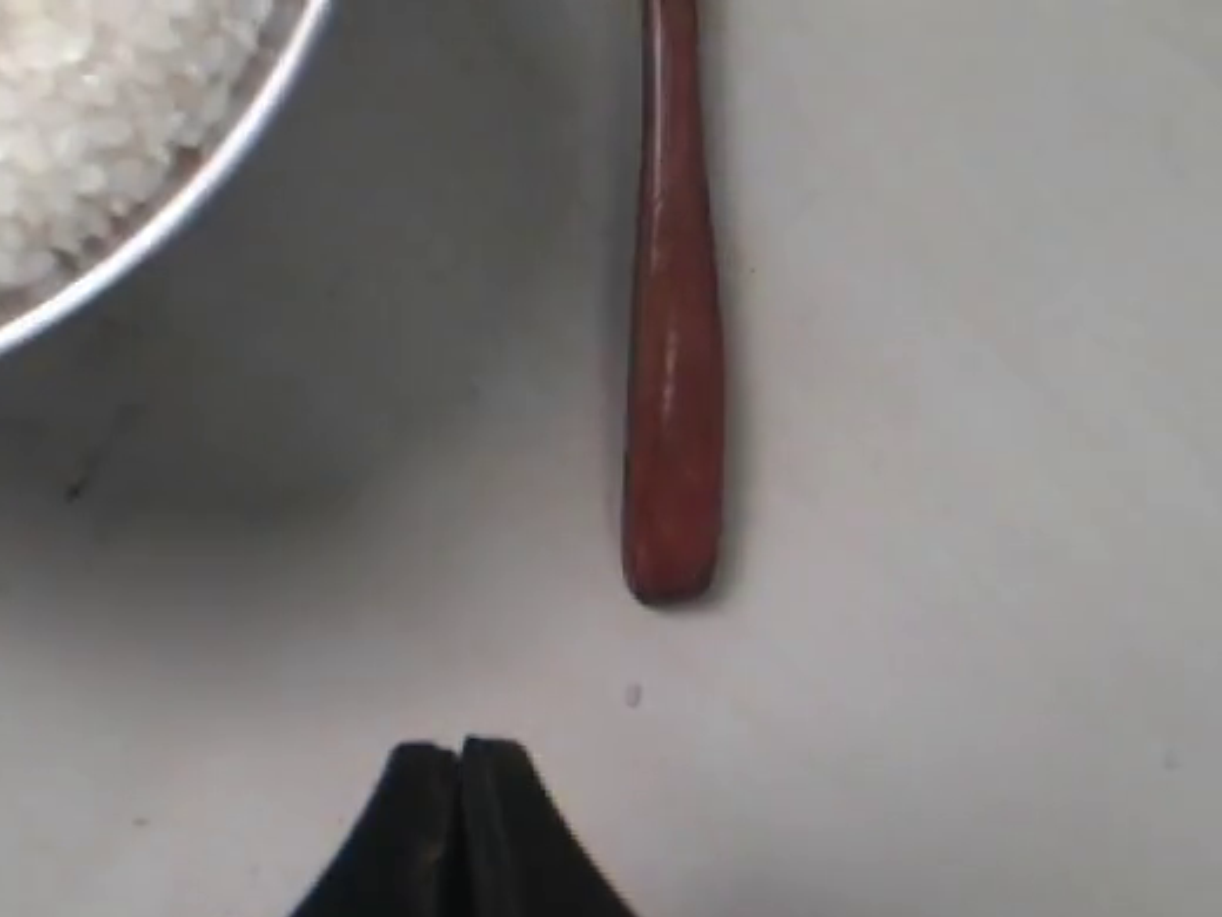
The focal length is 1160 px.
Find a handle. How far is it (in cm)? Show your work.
Location: (675, 398)
Edges: (636, 300), (718, 304)
Size in pixels = sqrt((718 - 636)**2 + (304 - 300)**2) = 82 px
True size ~ 1.3 cm
Depth = focal length * true size / size in pixels = 1160 * 1.3 / 82 = 18.4 cm
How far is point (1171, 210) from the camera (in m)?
0.200
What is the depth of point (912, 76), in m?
0.190
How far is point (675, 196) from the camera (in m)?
0.181
